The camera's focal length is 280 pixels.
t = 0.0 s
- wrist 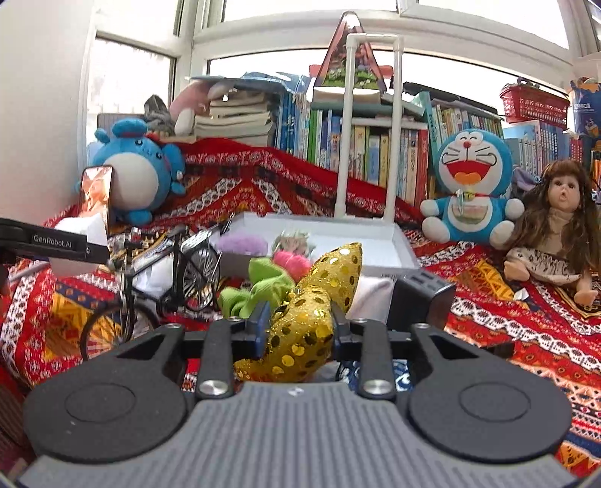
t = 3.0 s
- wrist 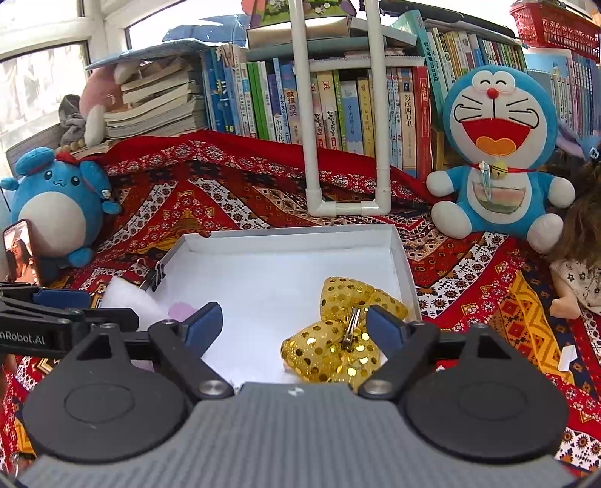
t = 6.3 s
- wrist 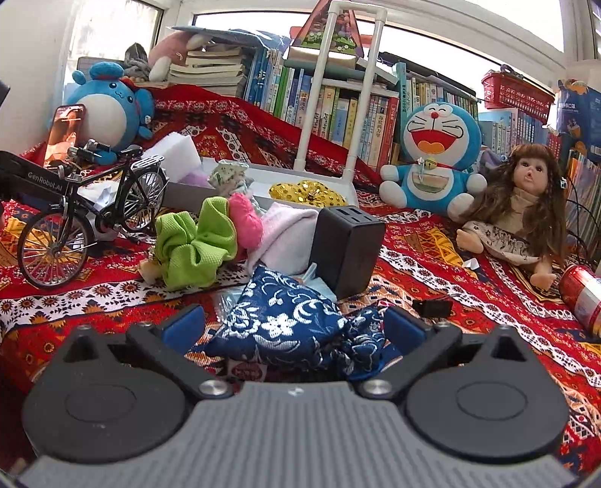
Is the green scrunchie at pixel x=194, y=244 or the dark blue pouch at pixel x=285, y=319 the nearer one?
The dark blue pouch
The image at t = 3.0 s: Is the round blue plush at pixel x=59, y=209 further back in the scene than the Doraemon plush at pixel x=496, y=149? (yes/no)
Yes
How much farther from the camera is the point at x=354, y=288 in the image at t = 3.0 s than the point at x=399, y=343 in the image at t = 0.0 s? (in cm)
15.4 centimetres
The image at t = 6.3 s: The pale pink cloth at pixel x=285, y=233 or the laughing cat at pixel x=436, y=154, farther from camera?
The laughing cat
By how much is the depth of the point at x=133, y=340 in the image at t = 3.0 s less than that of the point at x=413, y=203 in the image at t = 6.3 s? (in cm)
43.0 centimetres
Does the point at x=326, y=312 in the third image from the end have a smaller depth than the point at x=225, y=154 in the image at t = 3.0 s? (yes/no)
Yes
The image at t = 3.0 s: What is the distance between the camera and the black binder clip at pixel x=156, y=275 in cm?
31.3 centimetres
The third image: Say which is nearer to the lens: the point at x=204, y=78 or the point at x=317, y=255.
The point at x=317, y=255
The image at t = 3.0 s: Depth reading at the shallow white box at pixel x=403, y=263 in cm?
27.6 centimetres
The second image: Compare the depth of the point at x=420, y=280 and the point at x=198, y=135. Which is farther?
The point at x=198, y=135
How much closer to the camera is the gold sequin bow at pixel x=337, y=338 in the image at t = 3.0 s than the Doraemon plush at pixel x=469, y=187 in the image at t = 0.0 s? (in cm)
24.7 centimetres
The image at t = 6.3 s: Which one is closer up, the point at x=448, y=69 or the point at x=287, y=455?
The point at x=287, y=455
